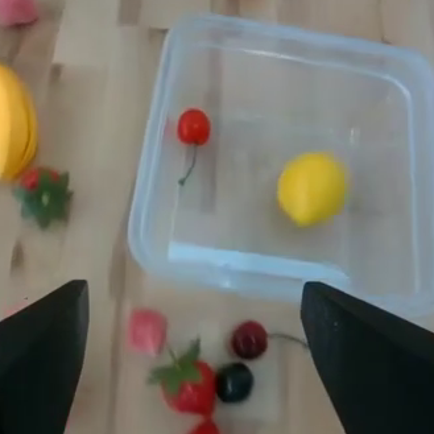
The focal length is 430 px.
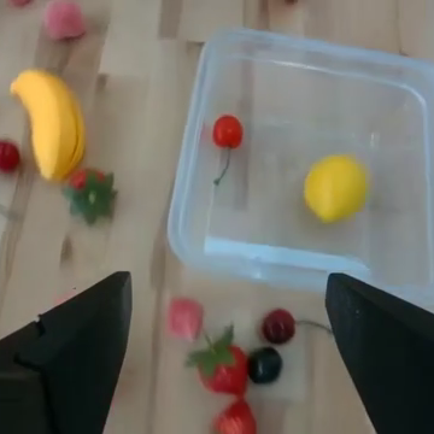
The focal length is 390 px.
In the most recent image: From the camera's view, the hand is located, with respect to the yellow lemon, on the left.
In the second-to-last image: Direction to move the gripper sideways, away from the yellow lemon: left.
